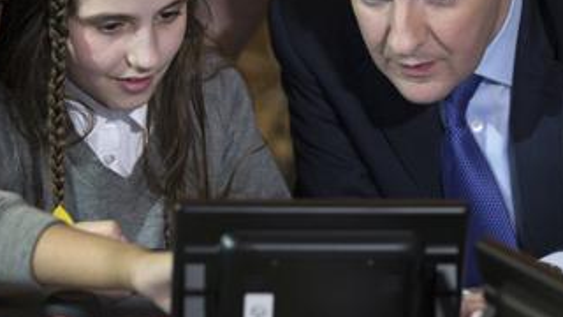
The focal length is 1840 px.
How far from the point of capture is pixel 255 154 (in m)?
2.69

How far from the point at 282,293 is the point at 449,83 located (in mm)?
800

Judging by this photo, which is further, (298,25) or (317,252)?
(298,25)

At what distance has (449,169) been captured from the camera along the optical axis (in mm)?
2687

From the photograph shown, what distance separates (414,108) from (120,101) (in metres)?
0.44

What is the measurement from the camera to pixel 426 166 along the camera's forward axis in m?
2.69

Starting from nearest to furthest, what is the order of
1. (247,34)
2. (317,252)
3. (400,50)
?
1. (317,252)
2. (400,50)
3. (247,34)

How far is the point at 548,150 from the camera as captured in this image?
8.66 feet

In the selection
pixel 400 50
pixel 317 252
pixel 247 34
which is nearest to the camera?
pixel 317 252

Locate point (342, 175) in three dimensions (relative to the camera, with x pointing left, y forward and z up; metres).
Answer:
(-0.09, 2.72, -0.02)

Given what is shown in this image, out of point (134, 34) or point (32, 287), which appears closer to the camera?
point (32, 287)

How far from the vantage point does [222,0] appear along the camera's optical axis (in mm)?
3230

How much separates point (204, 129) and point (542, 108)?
0.49 metres

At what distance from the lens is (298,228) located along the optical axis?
181 cm

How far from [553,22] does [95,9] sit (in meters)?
0.67

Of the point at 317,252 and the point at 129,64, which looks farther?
the point at 129,64

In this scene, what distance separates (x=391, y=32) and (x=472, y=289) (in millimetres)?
410

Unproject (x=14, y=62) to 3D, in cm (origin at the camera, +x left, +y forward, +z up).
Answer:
(37, 255, 13)

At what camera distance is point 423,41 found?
2465mm

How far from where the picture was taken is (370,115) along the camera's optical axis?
8.92 feet

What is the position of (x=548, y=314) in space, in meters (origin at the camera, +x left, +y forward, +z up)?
(-0.24, 1.65, -0.14)

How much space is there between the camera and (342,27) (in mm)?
2734

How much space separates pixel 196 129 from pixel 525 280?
3.40 ft
